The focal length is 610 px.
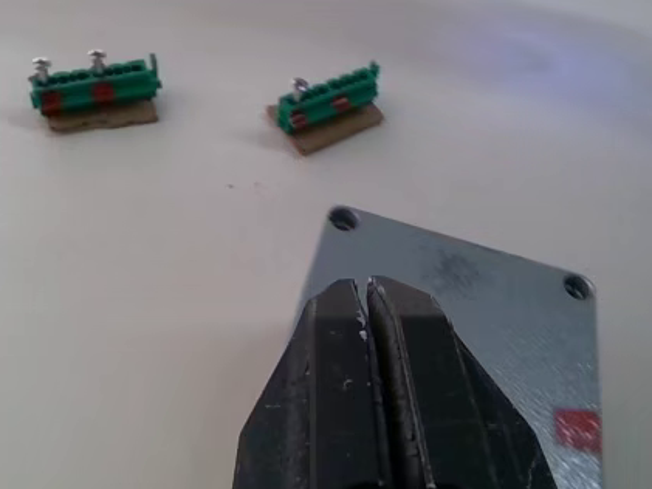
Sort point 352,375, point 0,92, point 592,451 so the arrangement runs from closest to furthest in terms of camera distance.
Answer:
point 352,375
point 592,451
point 0,92

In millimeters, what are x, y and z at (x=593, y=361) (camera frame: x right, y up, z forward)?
(64, -28, 146)

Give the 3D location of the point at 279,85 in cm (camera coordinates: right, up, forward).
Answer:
(-2.0, 6.9, 26.4)

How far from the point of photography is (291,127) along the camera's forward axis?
0.796 ft

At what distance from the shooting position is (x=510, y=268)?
153 millimetres

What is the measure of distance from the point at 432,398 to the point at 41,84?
21.0 cm

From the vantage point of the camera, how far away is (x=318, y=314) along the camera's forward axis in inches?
3.10

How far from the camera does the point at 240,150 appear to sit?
0.789ft

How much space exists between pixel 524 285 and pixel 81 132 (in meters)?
0.172

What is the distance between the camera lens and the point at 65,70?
0.246 meters

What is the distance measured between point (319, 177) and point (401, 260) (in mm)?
95

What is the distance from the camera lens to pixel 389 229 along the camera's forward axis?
15.7cm

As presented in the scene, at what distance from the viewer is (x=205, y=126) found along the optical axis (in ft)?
0.803

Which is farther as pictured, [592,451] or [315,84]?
[315,84]

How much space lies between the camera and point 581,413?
13.7 centimetres

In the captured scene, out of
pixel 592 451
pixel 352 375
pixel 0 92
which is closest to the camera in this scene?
pixel 352 375

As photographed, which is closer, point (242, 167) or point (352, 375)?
point (352, 375)

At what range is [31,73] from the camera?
0.798 ft

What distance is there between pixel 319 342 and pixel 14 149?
191 millimetres

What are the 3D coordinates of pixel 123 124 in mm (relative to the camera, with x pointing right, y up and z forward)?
(-79, 47, 236)

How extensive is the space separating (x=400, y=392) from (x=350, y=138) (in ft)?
0.641

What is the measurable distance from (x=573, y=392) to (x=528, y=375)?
0.035 ft
